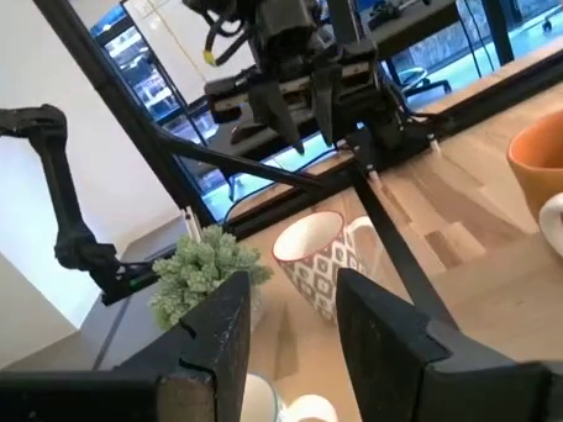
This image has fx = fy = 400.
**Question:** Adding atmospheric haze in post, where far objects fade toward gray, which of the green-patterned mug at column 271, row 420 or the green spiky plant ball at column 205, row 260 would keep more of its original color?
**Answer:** the green-patterned mug

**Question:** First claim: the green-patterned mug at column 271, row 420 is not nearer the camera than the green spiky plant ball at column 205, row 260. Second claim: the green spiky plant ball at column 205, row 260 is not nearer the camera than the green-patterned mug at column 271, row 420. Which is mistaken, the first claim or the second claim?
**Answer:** the first claim

